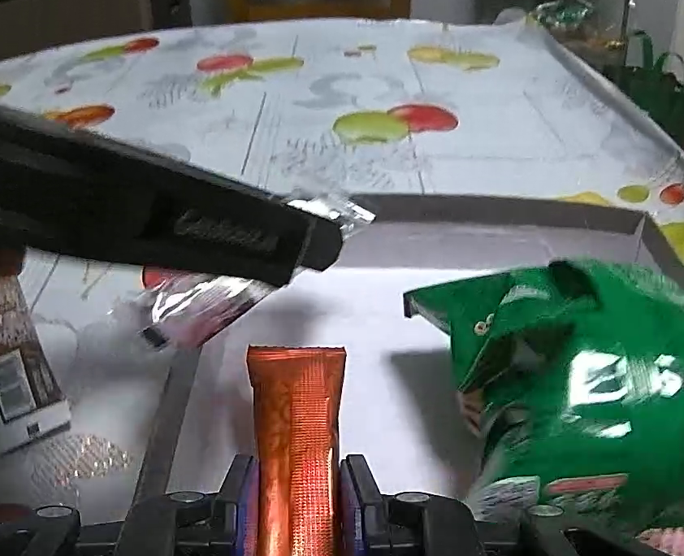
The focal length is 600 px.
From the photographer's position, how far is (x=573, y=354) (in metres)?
0.135

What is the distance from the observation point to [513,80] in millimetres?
500

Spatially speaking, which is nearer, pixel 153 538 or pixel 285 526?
pixel 153 538

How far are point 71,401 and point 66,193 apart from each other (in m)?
0.159

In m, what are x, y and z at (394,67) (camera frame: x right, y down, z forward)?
(0.049, -0.192, 0.529)

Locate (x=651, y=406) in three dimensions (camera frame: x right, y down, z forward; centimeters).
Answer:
(7.1, 2.8, 12.3)

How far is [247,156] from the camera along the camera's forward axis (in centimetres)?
38.6

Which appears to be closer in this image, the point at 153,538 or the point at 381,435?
the point at 153,538

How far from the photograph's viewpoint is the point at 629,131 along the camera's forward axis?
37.9cm

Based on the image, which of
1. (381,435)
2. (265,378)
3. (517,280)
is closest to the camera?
(265,378)

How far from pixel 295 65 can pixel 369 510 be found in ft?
1.641

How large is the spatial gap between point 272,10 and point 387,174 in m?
1.109

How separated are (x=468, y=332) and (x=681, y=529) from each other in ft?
0.286

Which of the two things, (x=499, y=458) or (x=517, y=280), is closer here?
(x=499, y=458)

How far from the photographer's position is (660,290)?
15.3cm

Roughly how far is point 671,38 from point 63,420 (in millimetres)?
1752

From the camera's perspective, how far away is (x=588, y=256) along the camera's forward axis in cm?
26.7

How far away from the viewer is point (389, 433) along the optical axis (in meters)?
0.204

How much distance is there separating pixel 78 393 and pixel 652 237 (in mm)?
257

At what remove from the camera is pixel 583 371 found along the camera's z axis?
13.1 cm

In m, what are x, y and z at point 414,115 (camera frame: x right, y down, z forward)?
(0.055, -0.121, 0.437)

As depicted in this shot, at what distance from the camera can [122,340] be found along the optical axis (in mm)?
249

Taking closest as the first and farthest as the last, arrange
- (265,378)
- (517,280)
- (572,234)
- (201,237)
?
1. (201,237)
2. (265,378)
3. (517,280)
4. (572,234)
